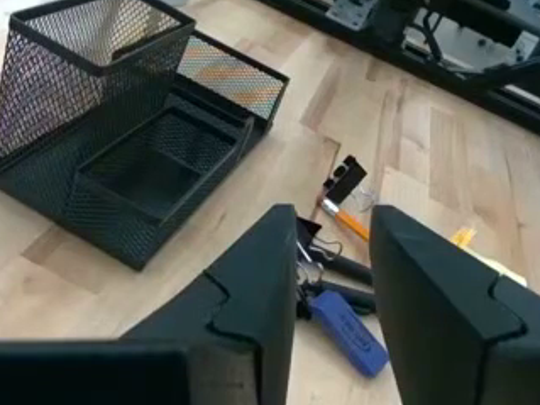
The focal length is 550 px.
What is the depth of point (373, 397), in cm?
27.7
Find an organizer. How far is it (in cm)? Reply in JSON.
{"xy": [136, 107], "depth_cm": 34.2}
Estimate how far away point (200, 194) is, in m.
0.340
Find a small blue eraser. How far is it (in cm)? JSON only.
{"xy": [332, 312], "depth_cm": 30.2}
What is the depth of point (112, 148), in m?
0.330
